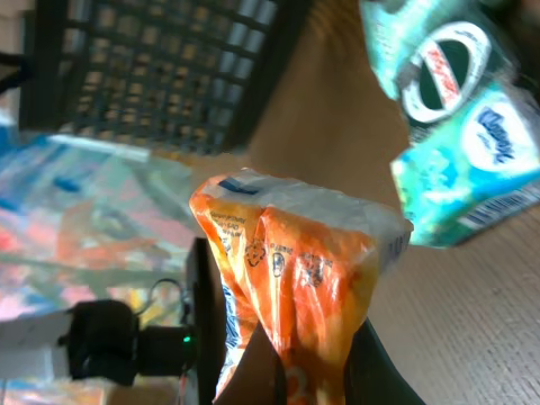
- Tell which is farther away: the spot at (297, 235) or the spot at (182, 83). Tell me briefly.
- The spot at (182, 83) lies farther out.
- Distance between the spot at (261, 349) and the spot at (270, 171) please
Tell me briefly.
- 388 millimeters
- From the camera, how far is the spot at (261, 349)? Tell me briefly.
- Approximately 65 millimeters.
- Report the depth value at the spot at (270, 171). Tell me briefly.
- Roughly 448 millimeters from the viewpoint.
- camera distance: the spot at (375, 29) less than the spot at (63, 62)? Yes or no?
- Yes.
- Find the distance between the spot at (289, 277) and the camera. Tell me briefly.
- The spot at (289, 277) sits about 63 millimeters away.
